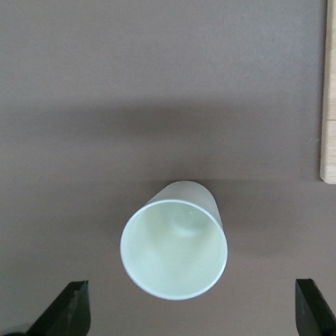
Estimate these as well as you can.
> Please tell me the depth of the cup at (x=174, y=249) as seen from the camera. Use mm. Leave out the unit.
304
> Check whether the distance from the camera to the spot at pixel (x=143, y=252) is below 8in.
nope
